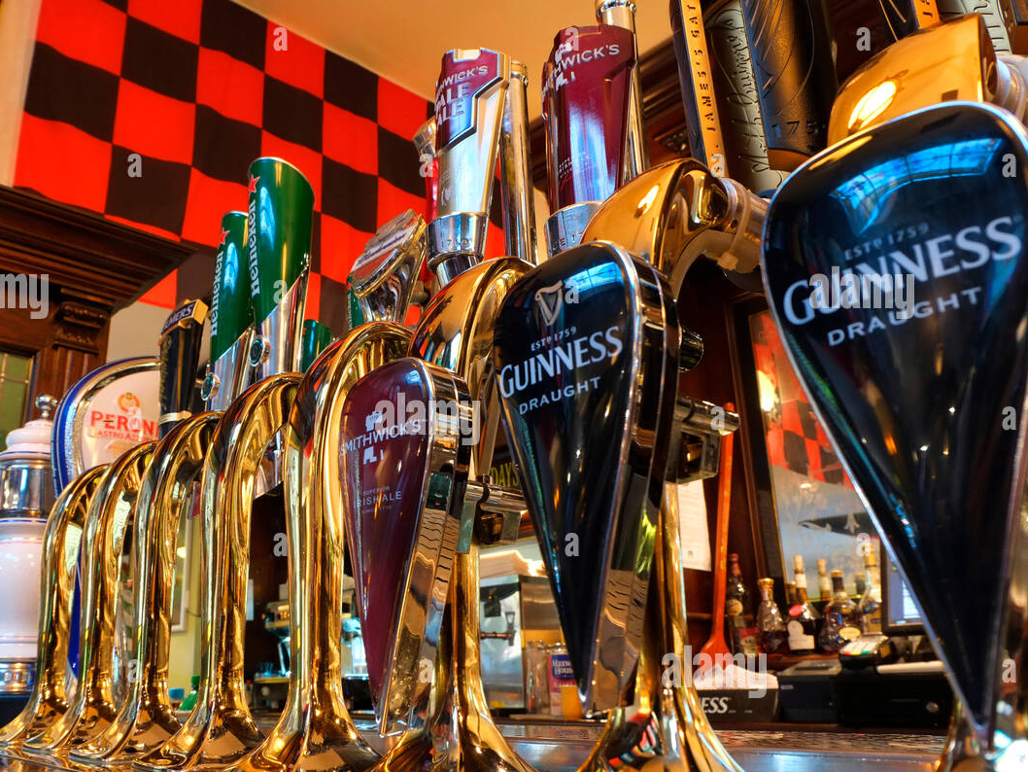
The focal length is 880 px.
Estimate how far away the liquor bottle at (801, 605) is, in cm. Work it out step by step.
Edges: (800, 555), (800, 652)
True span ≈ 29.7 cm
Apparent span = 652 - 555 = 97 px
Distance = focal length × true span / apparent span = 880 × 29.7 / 97 = 269.4 cm
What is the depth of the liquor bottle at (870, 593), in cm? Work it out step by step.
Edges: (869, 540), (868, 634)
True span ≈ 26.6 cm
Apparent span = √((869 - 868)² + (634 - 540)²) = 94 px
Distance = focal length × true span / apparent span = 880 × 26.6 / 94 = 249.0 cm
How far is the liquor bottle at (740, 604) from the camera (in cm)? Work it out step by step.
Edges: (729, 554), (746, 655)
True span ≈ 33.1 cm
Apparent span = √((746 - 729)² + (655 - 554)²) = 102 px
Distance = focal length × true span / apparent span = 880 × 33.1 / 102 = 285.6 cm
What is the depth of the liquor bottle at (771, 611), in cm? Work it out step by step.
Edges: (767, 577), (774, 653)
True span ≈ 23.6 cm
Apparent span = √((774 - 767)² + (653 - 577)²) = 76 px
Distance = focal length × true span / apparent span = 880 × 23.6 / 76 = 273.3 cm
